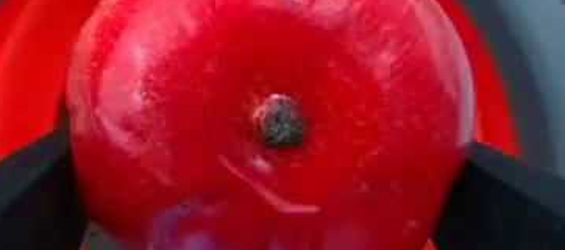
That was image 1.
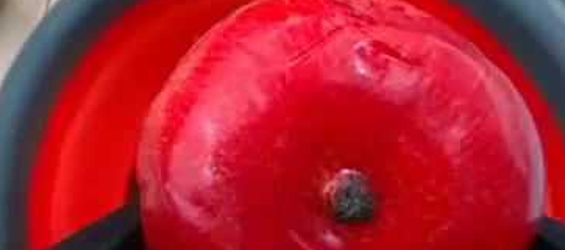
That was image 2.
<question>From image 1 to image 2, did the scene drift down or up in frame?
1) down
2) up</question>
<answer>1</answer>
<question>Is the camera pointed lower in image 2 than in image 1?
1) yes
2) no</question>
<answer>2</answer>
